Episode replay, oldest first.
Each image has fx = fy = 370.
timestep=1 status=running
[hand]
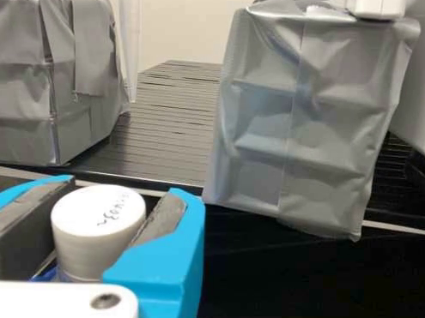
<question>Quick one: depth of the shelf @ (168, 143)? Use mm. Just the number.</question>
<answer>329</answer>
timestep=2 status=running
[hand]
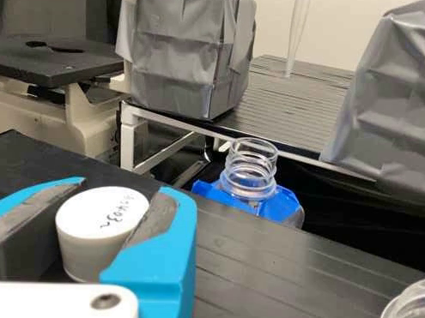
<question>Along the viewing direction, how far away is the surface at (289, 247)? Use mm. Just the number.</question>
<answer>202</answer>
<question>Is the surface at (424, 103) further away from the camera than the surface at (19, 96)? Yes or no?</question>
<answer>no</answer>
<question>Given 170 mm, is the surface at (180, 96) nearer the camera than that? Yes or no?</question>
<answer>no</answer>
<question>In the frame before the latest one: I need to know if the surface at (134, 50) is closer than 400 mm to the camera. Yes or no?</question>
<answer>yes</answer>
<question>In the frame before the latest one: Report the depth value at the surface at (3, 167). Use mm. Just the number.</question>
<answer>284</answer>
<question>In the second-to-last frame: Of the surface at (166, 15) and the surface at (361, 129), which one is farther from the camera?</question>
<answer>surface at (166, 15)</answer>
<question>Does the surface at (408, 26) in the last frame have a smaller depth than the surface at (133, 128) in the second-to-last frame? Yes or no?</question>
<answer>yes</answer>
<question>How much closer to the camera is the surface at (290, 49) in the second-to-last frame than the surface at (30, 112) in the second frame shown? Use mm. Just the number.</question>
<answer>257</answer>
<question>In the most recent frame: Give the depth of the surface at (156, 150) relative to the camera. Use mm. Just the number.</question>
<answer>483</answer>
